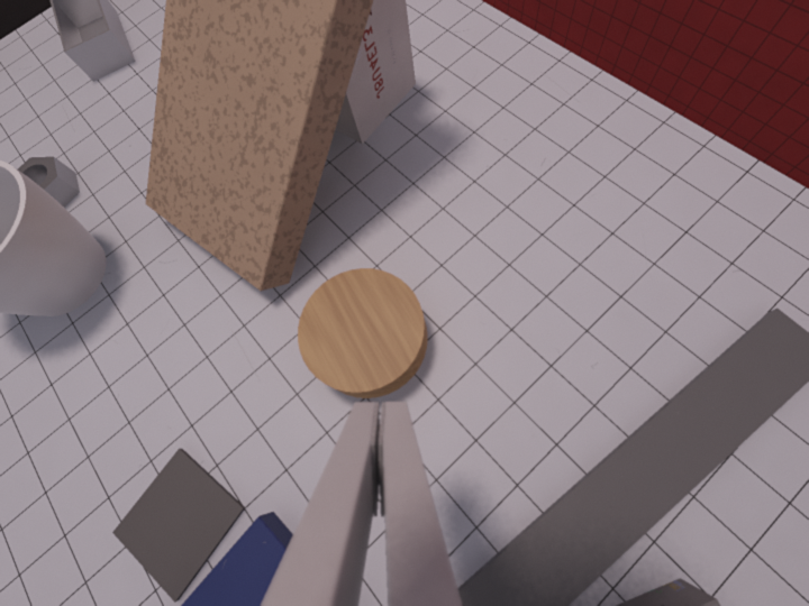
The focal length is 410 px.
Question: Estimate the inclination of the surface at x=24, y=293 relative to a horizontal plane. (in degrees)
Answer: 80

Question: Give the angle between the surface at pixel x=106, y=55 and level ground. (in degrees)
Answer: 90

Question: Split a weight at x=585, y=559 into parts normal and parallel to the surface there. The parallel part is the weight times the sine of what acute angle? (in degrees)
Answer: 0

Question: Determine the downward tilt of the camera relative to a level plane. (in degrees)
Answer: 69

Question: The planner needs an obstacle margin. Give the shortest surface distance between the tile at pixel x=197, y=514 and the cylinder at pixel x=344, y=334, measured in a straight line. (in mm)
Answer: 69

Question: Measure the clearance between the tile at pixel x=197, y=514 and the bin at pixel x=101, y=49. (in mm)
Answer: 298

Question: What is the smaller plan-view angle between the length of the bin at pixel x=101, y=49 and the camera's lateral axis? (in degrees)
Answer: 62

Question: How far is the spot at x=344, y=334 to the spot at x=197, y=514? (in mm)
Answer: 110

